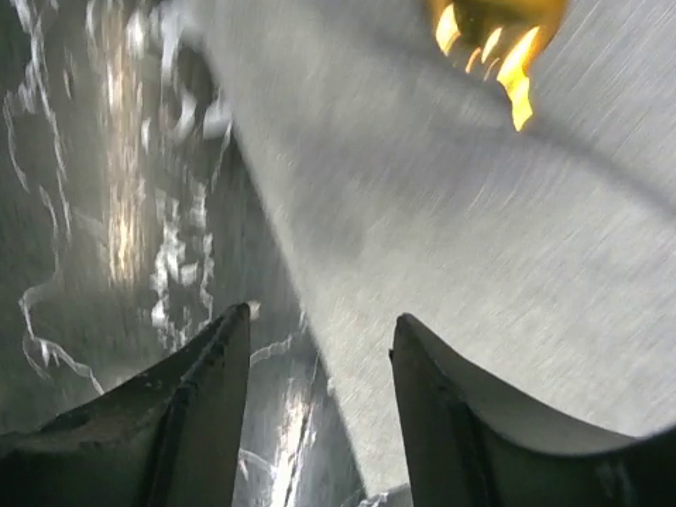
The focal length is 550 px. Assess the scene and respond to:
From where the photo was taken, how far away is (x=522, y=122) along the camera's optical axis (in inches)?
7.05

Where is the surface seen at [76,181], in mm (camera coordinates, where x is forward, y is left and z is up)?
(185, 89, 25)

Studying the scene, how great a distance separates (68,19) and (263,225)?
8.7 centimetres

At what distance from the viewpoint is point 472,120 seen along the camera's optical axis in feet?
0.586

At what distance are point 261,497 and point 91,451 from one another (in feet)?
0.762

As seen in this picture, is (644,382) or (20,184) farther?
(644,382)

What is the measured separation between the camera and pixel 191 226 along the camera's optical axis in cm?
19.4

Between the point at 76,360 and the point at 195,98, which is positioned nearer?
the point at 195,98

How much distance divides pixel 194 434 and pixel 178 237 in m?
0.119

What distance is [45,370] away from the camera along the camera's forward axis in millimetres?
224

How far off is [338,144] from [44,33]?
0.314 ft

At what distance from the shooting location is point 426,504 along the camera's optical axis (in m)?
0.098

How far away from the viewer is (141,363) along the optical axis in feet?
0.732

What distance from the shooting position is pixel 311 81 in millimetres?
171

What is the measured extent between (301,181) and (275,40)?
0.046 m

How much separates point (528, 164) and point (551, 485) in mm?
154

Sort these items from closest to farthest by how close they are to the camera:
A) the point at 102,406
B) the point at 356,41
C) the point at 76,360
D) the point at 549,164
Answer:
the point at 102,406
the point at 356,41
the point at 549,164
the point at 76,360

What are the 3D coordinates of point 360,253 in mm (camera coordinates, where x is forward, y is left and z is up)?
(201, -8, 0)

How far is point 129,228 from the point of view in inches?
7.63

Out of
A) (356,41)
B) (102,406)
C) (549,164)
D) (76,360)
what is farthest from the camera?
(76,360)

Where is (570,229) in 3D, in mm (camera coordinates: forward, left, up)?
(198, -83, 9)

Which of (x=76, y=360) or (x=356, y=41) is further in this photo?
(x=76, y=360)

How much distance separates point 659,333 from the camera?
0.718ft
